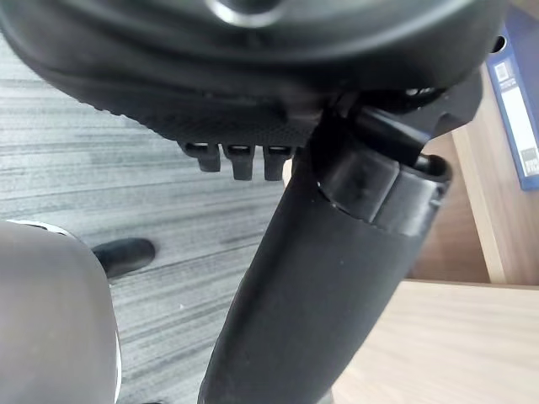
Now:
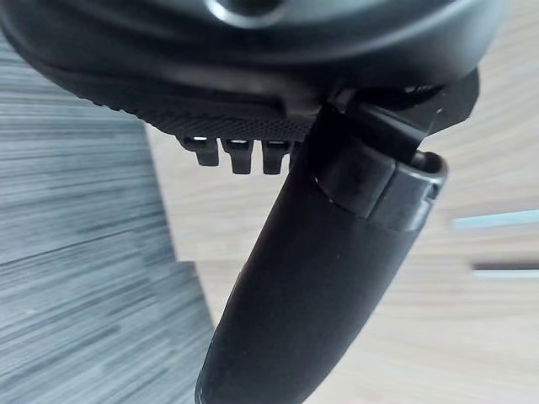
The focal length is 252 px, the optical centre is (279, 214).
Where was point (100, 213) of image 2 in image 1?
[236, 227]
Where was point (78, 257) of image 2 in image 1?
[218, 264]
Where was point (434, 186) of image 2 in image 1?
on the gripper
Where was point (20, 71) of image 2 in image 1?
hidden
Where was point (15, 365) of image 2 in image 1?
[165, 351]
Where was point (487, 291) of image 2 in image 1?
out of view
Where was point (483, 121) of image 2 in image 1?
out of view
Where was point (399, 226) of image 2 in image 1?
on the gripper
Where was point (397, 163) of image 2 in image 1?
on the gripper
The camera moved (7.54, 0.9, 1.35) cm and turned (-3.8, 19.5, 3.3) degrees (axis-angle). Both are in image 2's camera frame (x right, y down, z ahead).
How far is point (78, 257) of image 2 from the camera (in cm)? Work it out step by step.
Same point in image 1: (218, 264)
Lens distortion: small
With the camera's turn undone = (218, 264) rotated by (3.8, -19.5, -3.3) degrees = (119, 260)
Shift in x = 119 − 78 = 41 px
Pixels from centre = 119 − 279 = -160 px
Depth = (focal length × move right − pixels from centre × move ahead) / shift = (252 × 7.54 − (-160) × 1.35) / 41 = (1900.08 − (-216)) / 41 = 2116.08 / 41 = 51.6 cm
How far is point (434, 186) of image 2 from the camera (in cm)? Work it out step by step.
Same point in image 1: it moves with the camera, so can't triangulate
Estimated depth ≈ 5.4 cm
